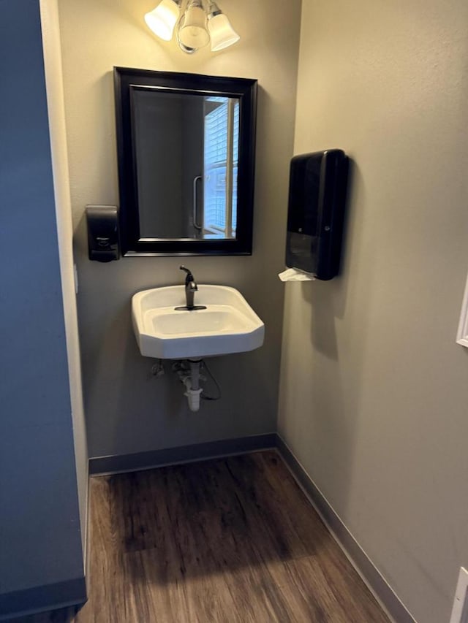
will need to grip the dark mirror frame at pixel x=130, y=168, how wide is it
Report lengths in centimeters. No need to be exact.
54 centimeters
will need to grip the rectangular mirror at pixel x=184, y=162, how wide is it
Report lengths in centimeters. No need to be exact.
54 centimeters
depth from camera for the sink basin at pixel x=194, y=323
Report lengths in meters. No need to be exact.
It's about 2.34 meters away.
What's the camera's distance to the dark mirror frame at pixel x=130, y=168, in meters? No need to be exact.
About 2.22 meters.
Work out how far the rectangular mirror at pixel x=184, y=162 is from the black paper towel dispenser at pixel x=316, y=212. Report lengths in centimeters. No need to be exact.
They're about 62 centimeters apart.
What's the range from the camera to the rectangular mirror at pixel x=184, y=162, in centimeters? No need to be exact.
I'd estimate 230 centimeters.
